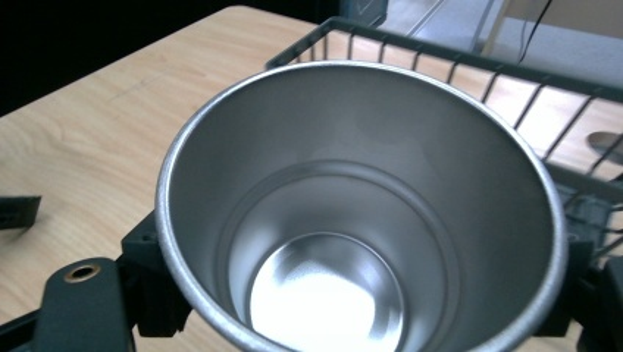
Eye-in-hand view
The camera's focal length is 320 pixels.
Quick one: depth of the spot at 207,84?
In this image, the depth of the spot at 207,84 is roughly 37.8 cm.

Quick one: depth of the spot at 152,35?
In this image, the depth of the spot at 152,35 is roughly 97.3 cm.

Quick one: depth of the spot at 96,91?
In this image, the depth of the spot at 96,91 is roughly 37.0 cm.

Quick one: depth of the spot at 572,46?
In this image, the depth of the spot at 572,46 is roughly 177.6 cm.

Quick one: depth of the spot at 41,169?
In this image, the depth of the spot at 41,169 is roughly 28.8 cm.

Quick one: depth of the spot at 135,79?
In this image, the depth of the spot at 135,79 is roughly 38.7 cm.

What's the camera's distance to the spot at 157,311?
The camera sees the spot at 157,311 at a depth of 7.2 cm.

